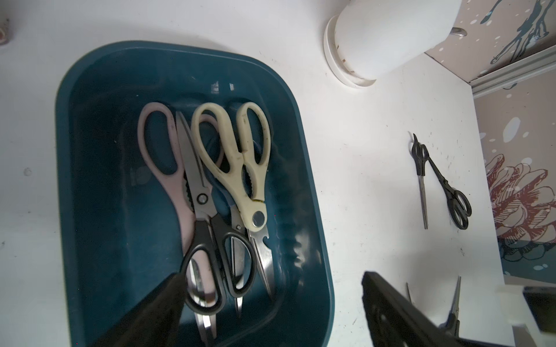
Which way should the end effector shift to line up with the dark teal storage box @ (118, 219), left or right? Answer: left
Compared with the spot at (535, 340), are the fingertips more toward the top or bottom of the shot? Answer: top
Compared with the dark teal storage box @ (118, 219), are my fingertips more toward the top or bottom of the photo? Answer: bottom
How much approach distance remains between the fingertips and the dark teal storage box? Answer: 6.0 cm
